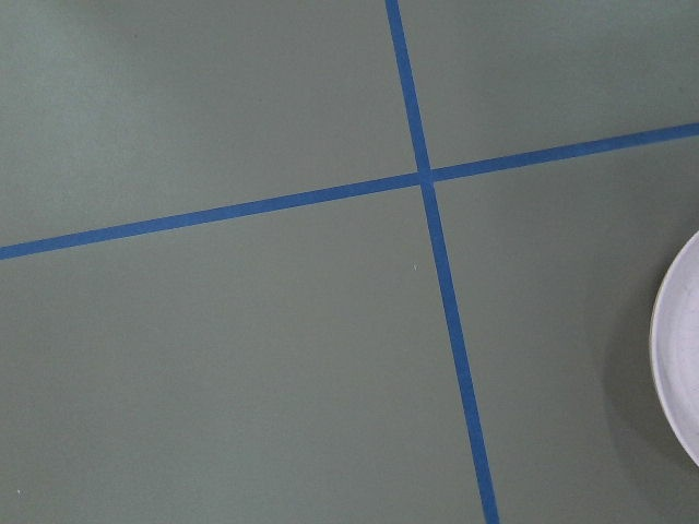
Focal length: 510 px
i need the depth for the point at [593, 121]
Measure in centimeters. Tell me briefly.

38.9 centimeters or so.

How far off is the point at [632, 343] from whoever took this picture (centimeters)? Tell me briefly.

About 37.1 centimeters from the camera.

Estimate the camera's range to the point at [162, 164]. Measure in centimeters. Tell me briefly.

Around 40.3 centimeters.

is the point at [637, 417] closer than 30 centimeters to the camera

No

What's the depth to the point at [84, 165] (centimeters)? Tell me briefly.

It's roughly 40.6 centimeters from the lens.

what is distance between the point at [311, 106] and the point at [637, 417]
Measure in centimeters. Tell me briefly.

Just about 33.6 centimeters.

